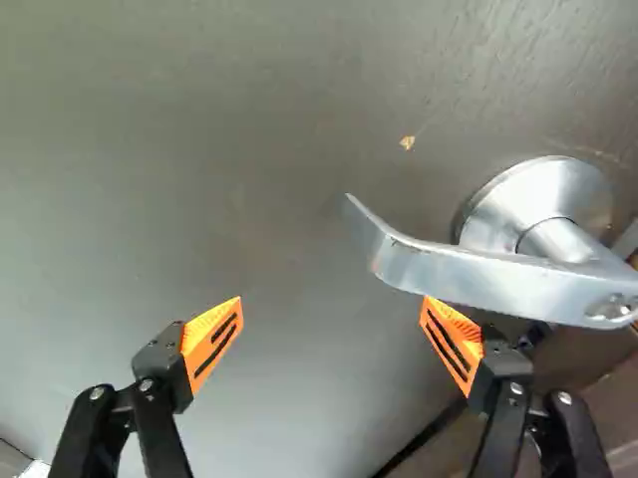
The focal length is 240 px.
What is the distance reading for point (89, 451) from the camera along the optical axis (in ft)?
0.26

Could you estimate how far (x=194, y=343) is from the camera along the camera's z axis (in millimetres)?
123

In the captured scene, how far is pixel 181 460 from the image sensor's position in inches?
3.10

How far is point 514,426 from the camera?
8.8cm

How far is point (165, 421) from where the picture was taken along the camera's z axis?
89 mm

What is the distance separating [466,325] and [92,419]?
0.595ft

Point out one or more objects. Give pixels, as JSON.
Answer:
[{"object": "silver lever handle", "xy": [498, 282]}, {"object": "small round fitting", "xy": [610, 308]}]

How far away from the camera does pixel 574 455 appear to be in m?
0.08

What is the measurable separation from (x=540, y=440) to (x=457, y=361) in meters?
0.04

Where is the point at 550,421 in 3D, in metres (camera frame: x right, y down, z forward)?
(0.097, 0.075, 0.099)

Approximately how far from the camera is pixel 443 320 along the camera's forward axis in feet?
0.48

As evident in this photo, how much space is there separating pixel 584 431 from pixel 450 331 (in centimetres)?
6.4

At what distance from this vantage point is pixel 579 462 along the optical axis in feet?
0.25

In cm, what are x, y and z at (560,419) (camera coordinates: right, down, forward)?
(9.3, 6.8, 9.0)
